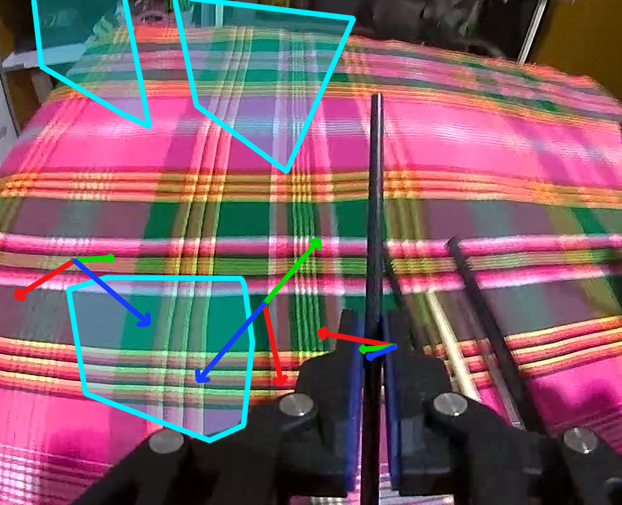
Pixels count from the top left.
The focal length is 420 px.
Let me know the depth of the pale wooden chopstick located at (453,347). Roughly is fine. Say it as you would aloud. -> two hundred twenty-one millimetres
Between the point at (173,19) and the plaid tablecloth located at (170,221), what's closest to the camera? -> the plaid tablecloth located at (170,221)
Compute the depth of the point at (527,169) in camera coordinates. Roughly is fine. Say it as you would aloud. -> three hundred thirty-four millimetres
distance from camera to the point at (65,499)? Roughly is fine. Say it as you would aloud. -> one hundred fifty-one millimetres
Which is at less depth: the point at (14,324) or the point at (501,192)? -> the point at (14,324)
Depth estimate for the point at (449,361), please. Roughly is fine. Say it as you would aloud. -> two hundred seventeen millimetres
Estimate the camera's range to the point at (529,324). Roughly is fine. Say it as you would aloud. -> two hundred thirty-four millimetres
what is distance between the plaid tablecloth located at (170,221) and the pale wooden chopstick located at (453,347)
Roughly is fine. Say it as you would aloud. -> one hundred ninety millimetres
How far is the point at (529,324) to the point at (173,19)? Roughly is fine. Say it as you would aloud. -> one thousand one hundred eighteen millimetres
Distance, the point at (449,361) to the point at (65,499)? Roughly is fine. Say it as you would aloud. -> two hundred fifteen millimetres
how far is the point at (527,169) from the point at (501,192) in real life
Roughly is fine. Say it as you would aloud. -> fifty-five millimetres
